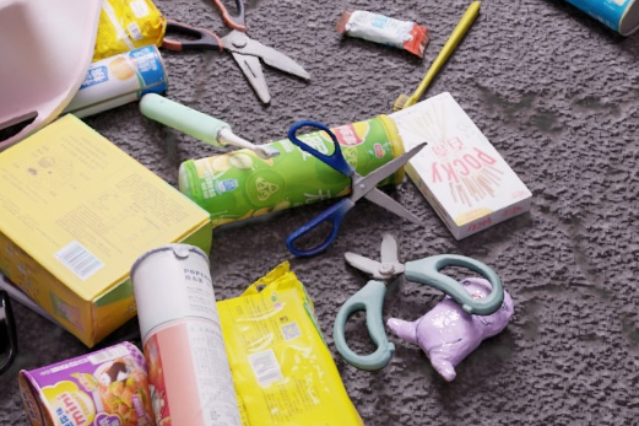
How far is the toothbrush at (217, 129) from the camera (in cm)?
113.5
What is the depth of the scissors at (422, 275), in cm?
101.6
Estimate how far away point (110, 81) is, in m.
1.200
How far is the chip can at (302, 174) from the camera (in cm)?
111.6
